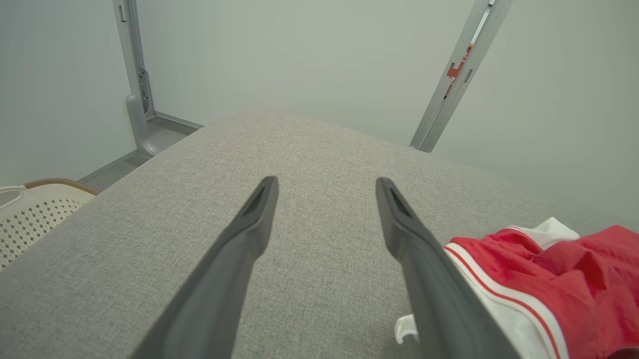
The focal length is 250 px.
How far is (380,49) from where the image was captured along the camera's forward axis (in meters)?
0.67

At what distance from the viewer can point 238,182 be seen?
0.30 meters

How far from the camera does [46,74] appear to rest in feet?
1.50

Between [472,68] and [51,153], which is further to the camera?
[472,68]

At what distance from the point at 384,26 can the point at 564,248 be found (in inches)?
24.68

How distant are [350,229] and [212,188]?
6.52 inches

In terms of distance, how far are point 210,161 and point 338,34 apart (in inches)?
21.48

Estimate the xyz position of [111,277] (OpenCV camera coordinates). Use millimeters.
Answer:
(-165, 85, 187)

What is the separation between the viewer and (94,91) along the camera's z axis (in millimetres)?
561

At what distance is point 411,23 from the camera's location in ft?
2.04

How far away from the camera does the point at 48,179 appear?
49.3 cm

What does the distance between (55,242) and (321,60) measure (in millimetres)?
693

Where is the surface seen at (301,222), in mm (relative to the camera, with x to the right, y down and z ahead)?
(-18, 55, 262)

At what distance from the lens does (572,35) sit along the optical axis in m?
0.54

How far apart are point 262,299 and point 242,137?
261 millimetres

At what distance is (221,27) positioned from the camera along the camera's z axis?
2.426 ft

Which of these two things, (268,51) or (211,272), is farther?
(268,51)

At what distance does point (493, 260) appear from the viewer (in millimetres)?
210

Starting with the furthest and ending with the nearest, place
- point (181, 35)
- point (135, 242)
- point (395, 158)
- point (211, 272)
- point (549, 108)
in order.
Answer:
point (181, 35) > point (549, 108) > point (395, 158) > point (135, 242) > point (211, 272)

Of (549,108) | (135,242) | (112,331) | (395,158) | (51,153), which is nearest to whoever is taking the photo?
(112,331)

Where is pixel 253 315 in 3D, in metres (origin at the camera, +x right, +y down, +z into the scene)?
(-0.051, 0.113, 0.187)

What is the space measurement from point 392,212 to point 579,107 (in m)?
0.87
